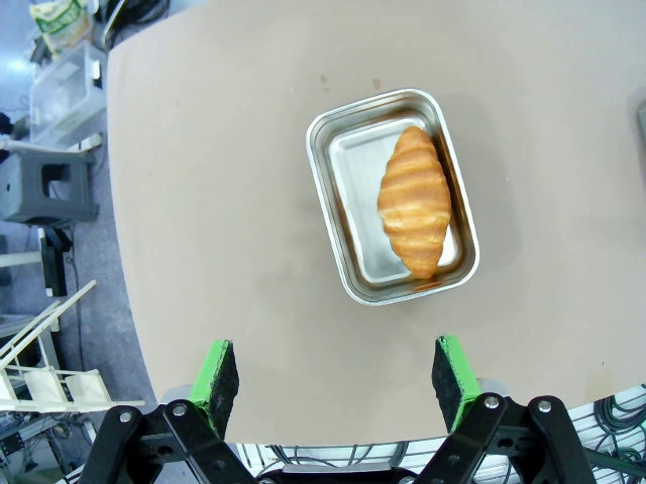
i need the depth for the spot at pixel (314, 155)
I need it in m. Roughly 0.334 m from the viewpoint.
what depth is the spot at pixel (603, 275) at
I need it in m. 0.323 m.
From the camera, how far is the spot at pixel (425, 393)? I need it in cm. About 38.0 cm from the camera.
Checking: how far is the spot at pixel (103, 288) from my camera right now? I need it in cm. It's roughly 154.9 cm from the lens.
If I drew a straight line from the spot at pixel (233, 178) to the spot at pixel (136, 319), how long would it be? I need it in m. Roughly 0.246 m.
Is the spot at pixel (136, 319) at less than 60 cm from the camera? yes
